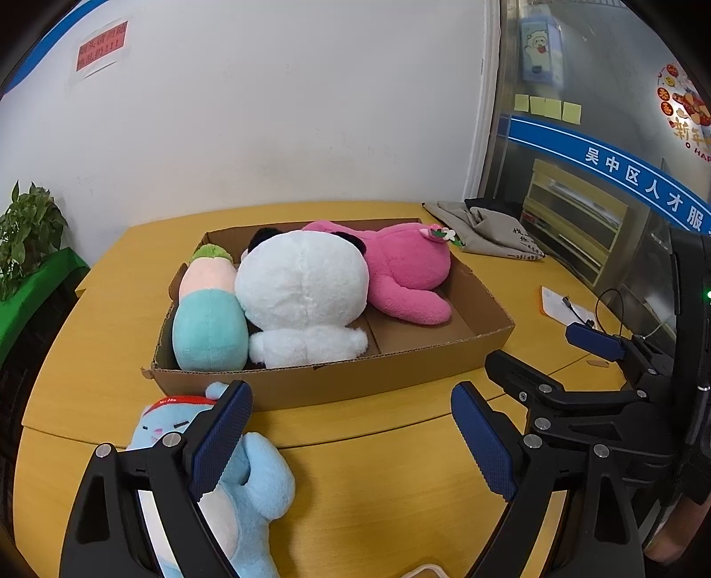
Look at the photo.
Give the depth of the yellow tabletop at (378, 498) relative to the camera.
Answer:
22.7 cm.
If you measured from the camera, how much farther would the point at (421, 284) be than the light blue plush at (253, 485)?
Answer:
24.7 cm.
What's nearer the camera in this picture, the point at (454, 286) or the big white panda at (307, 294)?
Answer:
The big white panda at (307, 294).
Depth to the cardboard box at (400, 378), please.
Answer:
31.4 cm.
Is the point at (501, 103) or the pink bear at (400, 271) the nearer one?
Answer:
The pink bear at (400, 271).
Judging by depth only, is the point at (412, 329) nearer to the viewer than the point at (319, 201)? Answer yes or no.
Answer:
Yes.
